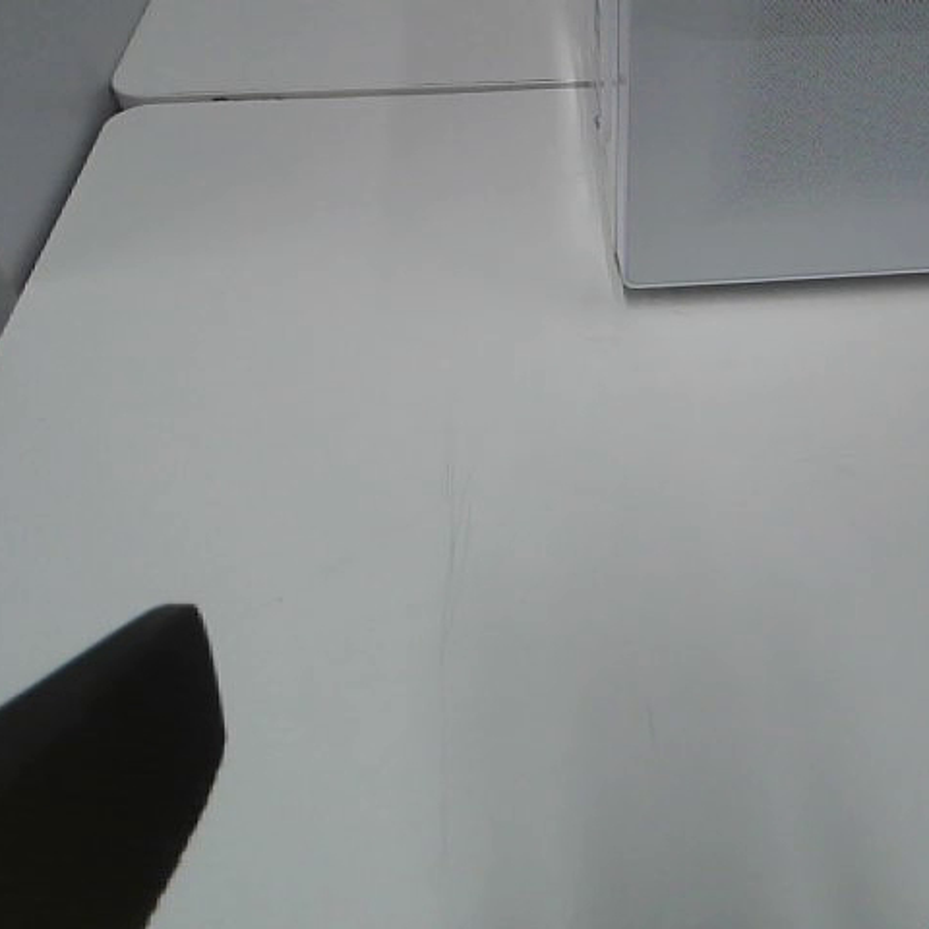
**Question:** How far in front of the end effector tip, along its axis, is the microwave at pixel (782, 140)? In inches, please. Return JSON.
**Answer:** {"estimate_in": 15.6}

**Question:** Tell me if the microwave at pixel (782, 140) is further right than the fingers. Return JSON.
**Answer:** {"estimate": true}

